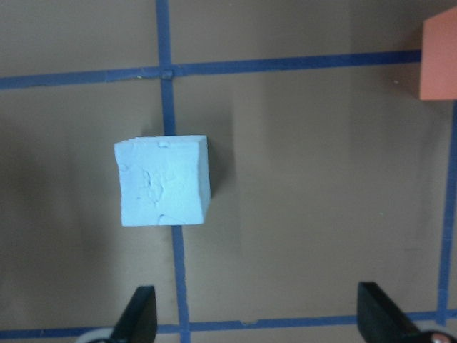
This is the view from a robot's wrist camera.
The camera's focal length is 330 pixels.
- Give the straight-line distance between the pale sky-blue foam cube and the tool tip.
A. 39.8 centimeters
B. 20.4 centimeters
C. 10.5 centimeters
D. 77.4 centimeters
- C.
